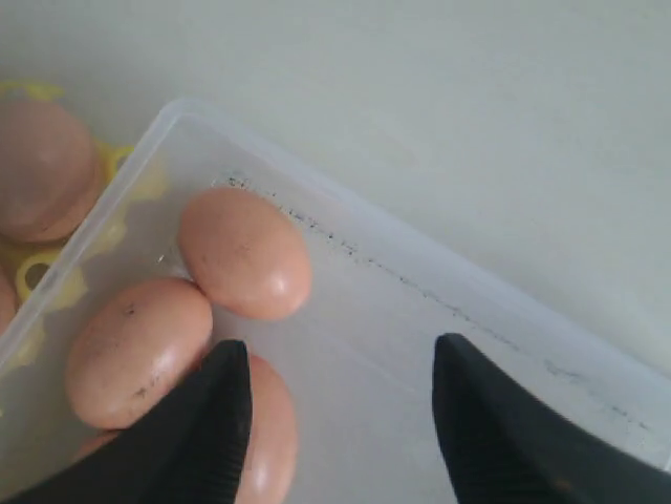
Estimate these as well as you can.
The brown egg seen at (243, 251), relative to the gripper: left side or right side?
Left.
Robot self-check: advance 5.2 cm in gripper direction; still short of the brown egg seen at (243, 251)? (yes/no)
Yes.
